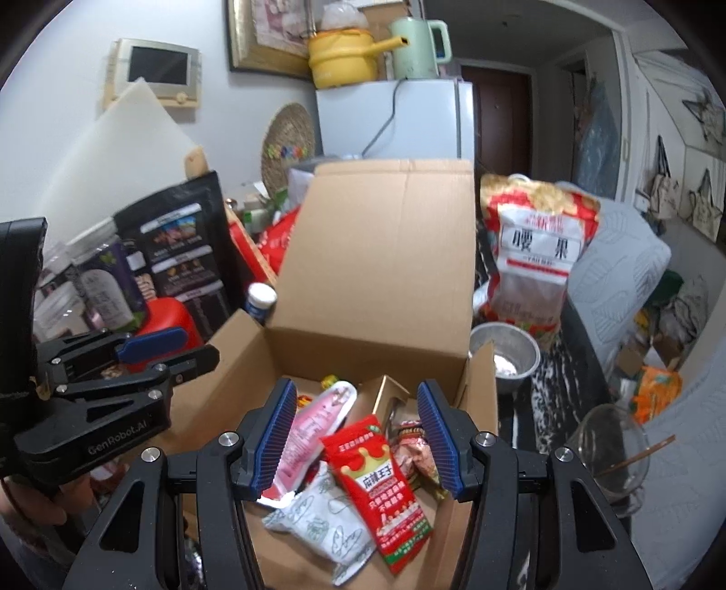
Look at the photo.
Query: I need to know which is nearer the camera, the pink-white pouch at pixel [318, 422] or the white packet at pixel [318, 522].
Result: the white packet
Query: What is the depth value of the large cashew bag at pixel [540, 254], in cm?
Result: roughly 29.0 centimeters
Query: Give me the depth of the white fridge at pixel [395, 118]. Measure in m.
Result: roughly 0.721 meters
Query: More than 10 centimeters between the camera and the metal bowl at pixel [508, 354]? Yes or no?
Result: yes
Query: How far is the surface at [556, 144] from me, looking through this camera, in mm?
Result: roughly 2044 millimeters
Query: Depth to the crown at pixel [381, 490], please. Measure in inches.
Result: roughly 7.4 inches
